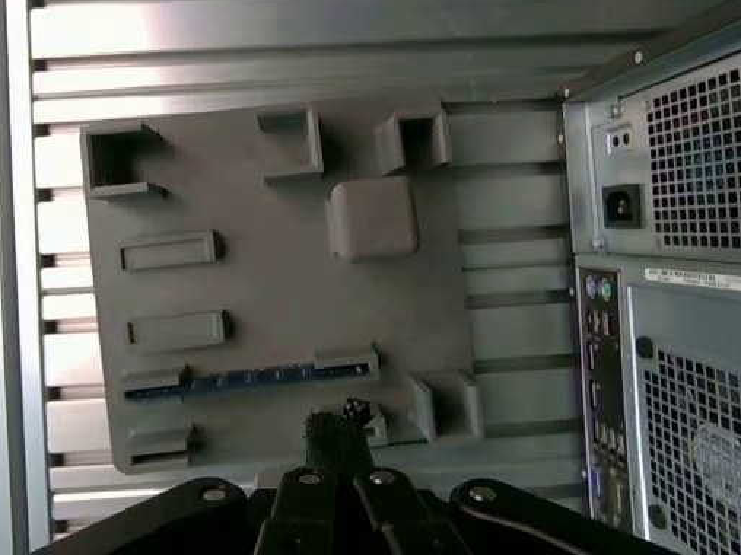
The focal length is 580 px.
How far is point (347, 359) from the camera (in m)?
0.32
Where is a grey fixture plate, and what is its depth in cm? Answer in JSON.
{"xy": [237, 284], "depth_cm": 34.1}
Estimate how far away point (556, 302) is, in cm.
35.4
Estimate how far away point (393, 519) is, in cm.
9.5
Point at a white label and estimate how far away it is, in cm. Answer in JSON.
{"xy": [740, 284], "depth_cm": 21.6}
